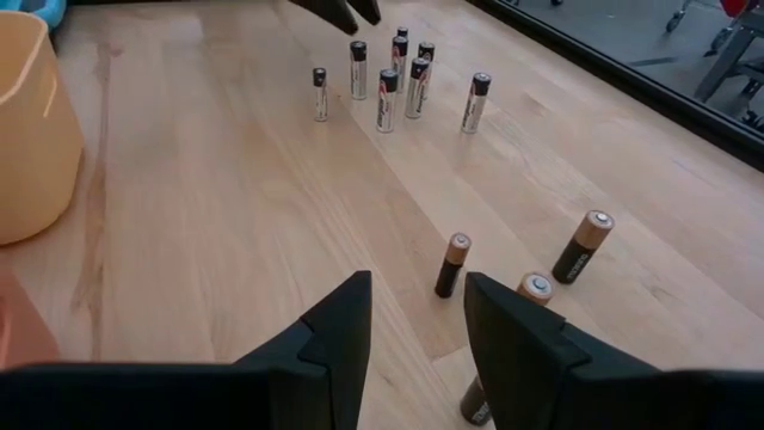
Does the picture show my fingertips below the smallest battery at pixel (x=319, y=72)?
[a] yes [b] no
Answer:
a
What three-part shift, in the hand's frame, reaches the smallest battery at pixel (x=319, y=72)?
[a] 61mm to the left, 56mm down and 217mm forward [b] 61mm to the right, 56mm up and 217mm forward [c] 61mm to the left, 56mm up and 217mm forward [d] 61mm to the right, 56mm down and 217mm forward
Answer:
c
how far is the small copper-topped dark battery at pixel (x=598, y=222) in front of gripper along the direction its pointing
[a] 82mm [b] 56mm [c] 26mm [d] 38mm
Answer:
a
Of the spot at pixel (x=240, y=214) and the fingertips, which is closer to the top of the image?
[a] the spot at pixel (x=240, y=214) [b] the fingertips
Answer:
a
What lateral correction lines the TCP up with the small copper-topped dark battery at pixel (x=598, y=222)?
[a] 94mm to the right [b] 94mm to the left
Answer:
a
